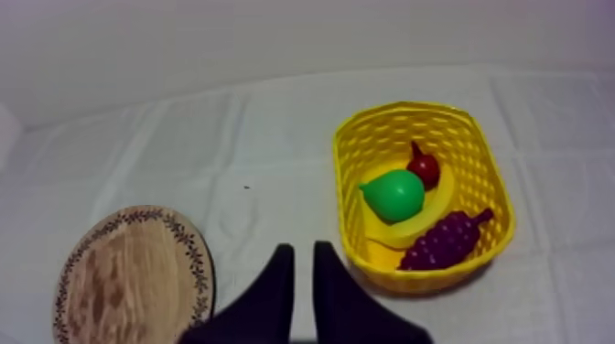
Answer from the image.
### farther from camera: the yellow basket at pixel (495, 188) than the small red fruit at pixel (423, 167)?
No

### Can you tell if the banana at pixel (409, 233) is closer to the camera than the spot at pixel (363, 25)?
Yes

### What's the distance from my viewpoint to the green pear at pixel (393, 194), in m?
Estimated at 0.414 m.

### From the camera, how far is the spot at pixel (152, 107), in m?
Approximately 0.680 m.

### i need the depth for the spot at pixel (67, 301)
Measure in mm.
About 437 mm.

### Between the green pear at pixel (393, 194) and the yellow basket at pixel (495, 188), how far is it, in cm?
About 12.0 cm, straight-line.

